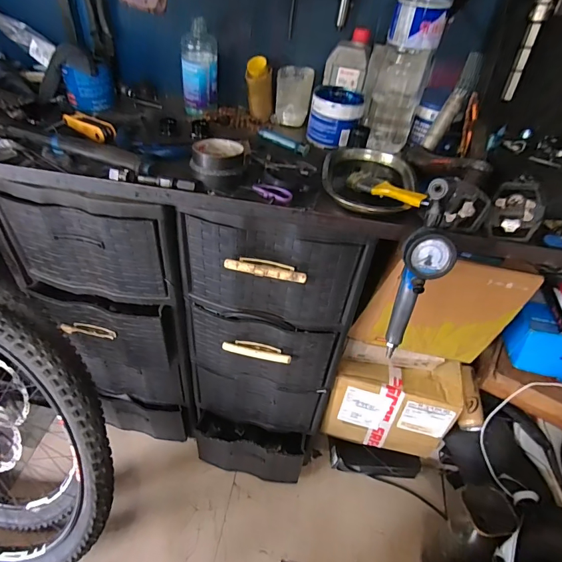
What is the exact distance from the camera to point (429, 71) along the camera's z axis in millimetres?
811

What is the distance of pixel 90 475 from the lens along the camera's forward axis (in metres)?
0.726

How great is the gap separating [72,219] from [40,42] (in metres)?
0.448

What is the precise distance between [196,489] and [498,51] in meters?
1.224

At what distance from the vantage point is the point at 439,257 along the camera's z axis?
520 millimetres

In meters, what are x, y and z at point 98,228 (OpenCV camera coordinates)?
(-0.317, -0.090, 0.671)

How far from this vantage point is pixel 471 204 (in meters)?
0.577

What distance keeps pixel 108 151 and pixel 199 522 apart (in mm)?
928

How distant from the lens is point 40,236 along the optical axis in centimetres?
71.6

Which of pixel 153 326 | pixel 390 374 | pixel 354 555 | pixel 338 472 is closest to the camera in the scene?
pixel 153 326

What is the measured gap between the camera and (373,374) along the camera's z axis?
34.83 inches

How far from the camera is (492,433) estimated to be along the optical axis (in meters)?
0.914

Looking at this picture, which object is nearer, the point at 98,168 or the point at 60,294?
the point at 98,168

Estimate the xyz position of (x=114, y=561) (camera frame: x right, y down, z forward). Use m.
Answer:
(-0.408, 0.685, 0.907)

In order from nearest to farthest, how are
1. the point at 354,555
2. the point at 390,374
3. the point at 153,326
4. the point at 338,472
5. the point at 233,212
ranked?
the point at 233,212, the point at 153,326, the point at 390,374, the point at 354,555, the point at 338,472

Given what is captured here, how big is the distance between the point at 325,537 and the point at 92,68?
1.213 m

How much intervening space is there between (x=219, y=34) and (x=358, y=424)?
0.926 metres

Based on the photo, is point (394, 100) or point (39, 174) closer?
point (39, 174)

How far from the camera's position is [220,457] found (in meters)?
1.048

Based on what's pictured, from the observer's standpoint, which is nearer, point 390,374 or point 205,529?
point 390,374

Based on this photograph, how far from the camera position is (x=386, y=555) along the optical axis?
3.252 ft

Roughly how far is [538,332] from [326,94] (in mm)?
649

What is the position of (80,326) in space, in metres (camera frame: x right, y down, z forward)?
(-0.414, 0.095, 0.788)
